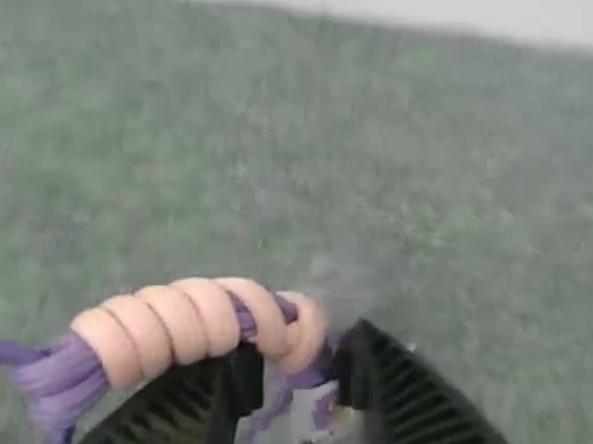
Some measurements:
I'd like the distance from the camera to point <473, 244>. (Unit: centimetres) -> Approximately 33.5 cm
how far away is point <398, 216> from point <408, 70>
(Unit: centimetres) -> Approximately 12.6 cm
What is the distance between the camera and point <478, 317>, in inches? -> Approximately 12.2 in
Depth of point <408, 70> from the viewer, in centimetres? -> Approximately 40.5 cm
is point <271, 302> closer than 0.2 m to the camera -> Yes
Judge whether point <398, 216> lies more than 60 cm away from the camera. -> No
